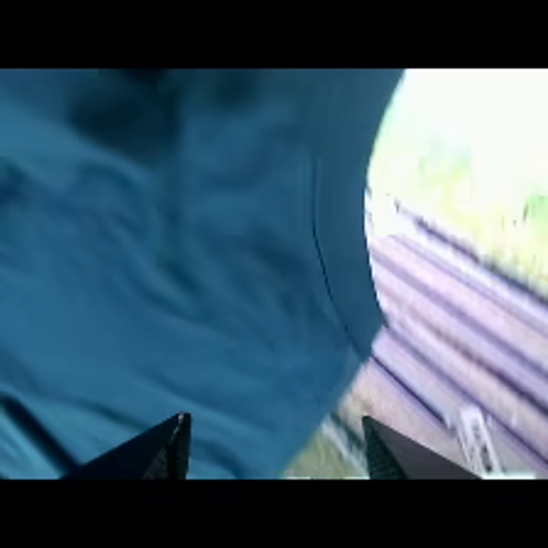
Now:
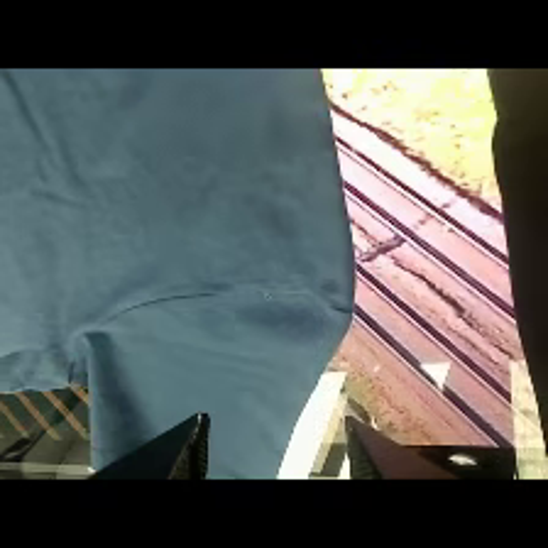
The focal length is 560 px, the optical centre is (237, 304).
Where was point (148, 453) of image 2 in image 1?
on the gripper
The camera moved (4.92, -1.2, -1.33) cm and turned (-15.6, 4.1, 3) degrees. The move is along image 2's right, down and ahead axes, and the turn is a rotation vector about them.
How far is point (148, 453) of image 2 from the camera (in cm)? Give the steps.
Match in image 1: it moves with the camera, so can't triangulate
Depth ≈ 15.3 cm
